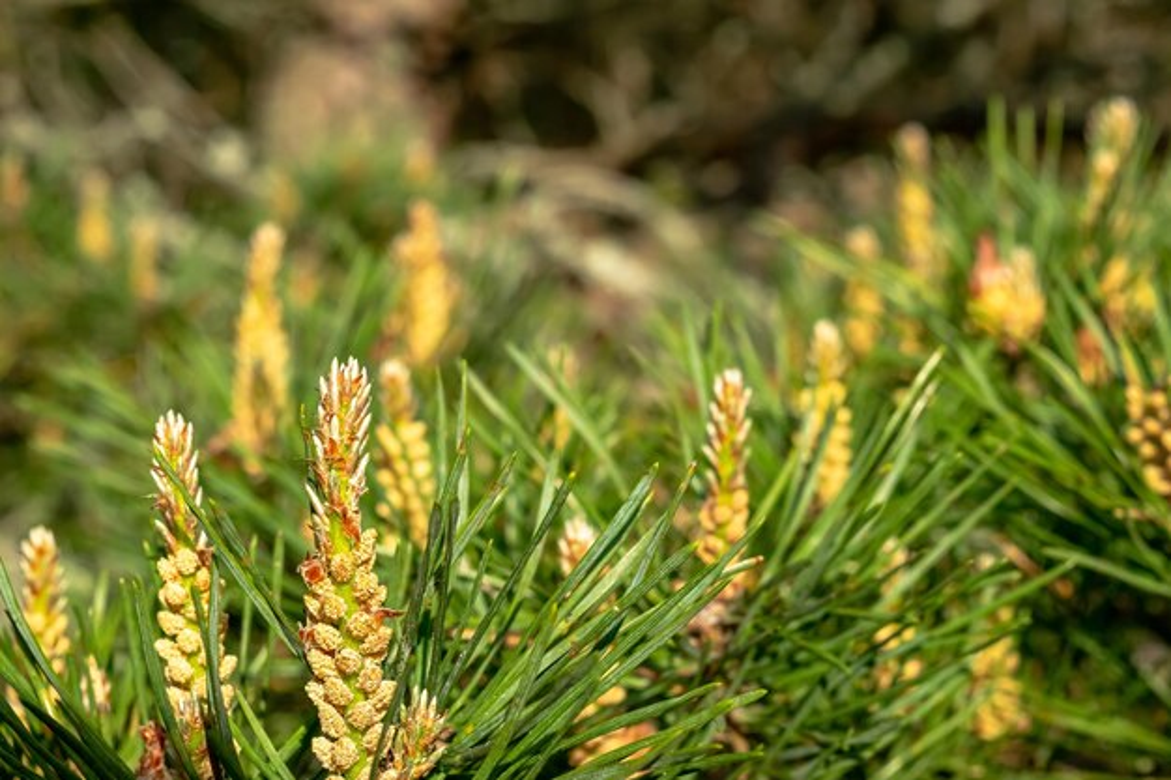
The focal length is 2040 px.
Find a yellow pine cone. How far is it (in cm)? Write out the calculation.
Pixel: (260, 350)
Endpoints: (255, 470), (266, 223)
Apparent span = sqrt((266 - 255)^2 + (470 - 223)^2) = 247 px
Actual span ≈ 6.3 cm
Depth = focal length * actual span / apparent span = 2040 * 6.3 / 247 = 52.0 cm
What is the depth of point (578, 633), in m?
0.36
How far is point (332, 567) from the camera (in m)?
0.35
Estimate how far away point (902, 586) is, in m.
0.41
